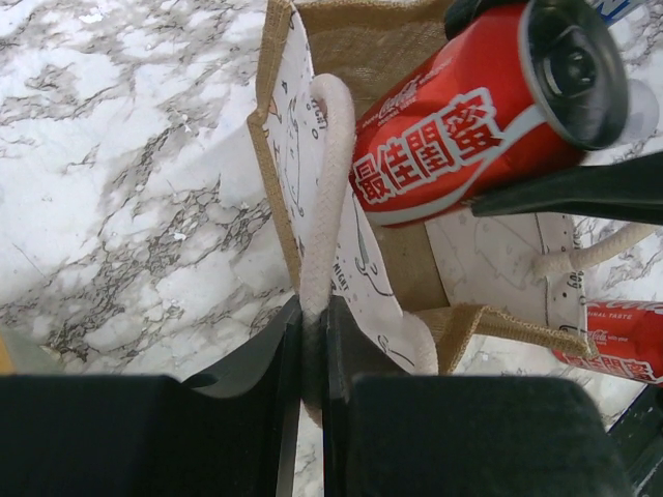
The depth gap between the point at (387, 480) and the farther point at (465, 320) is 186 mm.
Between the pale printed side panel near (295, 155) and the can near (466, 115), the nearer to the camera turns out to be the can.
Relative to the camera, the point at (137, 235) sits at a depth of 305 mm.
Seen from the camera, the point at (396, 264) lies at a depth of 357 mm.
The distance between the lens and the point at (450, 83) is 134 mm.
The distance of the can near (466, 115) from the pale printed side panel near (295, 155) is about 118 mm.
